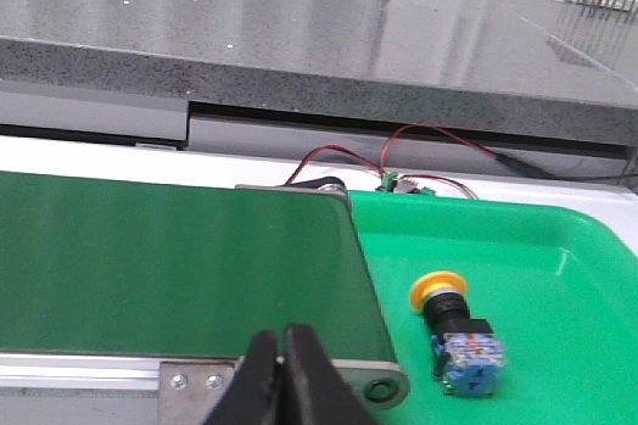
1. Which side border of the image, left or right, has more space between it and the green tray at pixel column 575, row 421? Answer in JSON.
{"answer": "left"}
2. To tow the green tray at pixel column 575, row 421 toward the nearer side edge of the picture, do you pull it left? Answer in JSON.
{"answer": "no"}
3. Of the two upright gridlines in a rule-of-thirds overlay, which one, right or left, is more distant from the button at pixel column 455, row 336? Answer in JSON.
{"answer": "left"}
